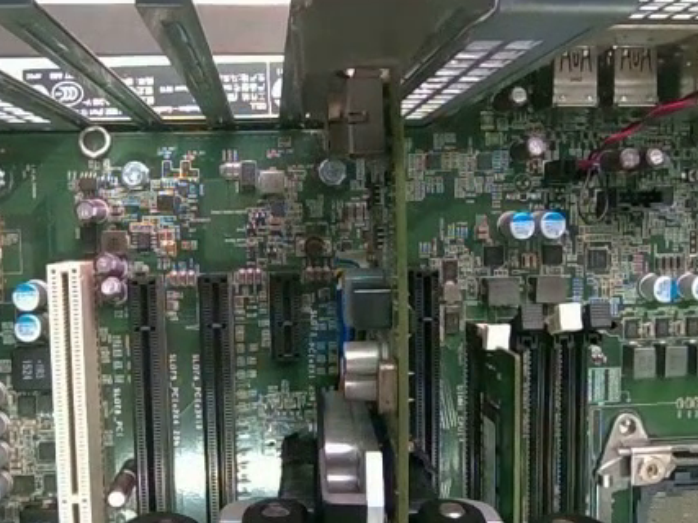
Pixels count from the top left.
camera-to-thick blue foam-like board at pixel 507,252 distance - no thick blue foam-like board visible
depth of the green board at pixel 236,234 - 0.192 m
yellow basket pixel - yellow basket not visible
